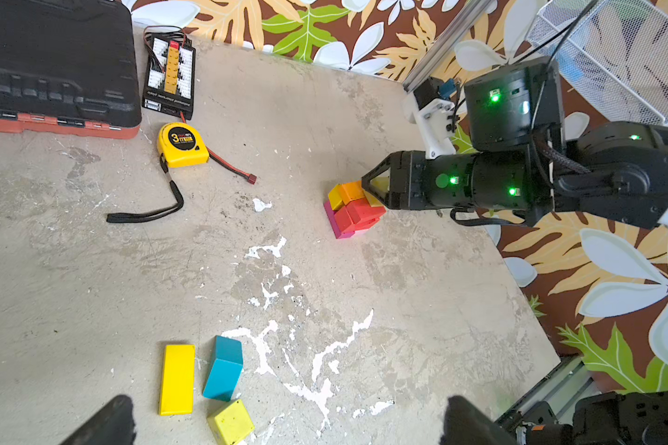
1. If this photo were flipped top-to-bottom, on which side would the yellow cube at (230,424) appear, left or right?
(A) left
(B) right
A
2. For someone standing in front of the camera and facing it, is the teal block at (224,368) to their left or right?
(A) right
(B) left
A
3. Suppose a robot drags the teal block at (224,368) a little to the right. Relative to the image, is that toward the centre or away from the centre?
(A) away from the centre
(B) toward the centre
B
